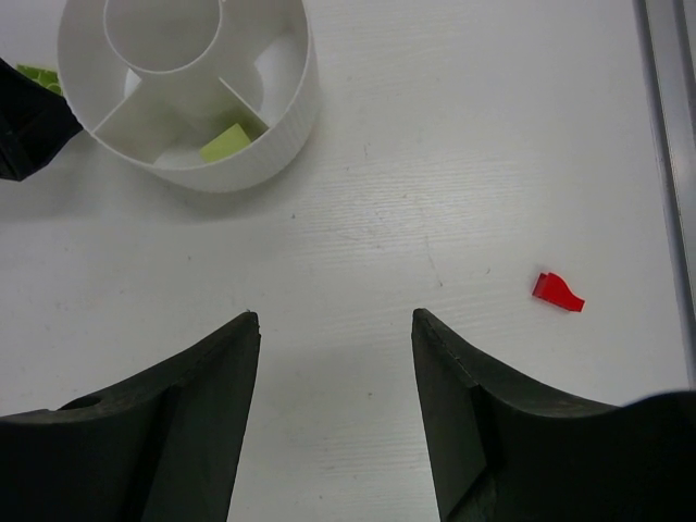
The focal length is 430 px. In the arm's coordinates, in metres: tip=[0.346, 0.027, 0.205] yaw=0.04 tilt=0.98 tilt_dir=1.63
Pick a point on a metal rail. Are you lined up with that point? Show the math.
Metal rail: at (669, 163)
Spot straight below the gripper: (351, 313)
Error right in the picture ≈ 0.249 m
Error up in the picture ≈ 0.113 m
Picture right, in the arm's axes = (cos(yaw), sin(yaw)) = (cos(0.04), sin(0.04)) = (0.999, 0.040)
Picture up, in the arm's axes = (-sin(yaw), cos(yaw)) = (-0.040, 0.999)
Move = error right · picture right + error up · picture up = 0.249 · (0.999, 0.040) + 0.113 · (-0.040, 0.999) = (0.244, 0.123) m
Goal = tip + move = (0.346, 0.027) + (0.244, 0.123) = (0.590, 0.150) m
Distance to move = √(0.244² + 0.123²) = 0.273 m
Lined up (within 0.02 m)? 0.273 ≥ 0.02, so no
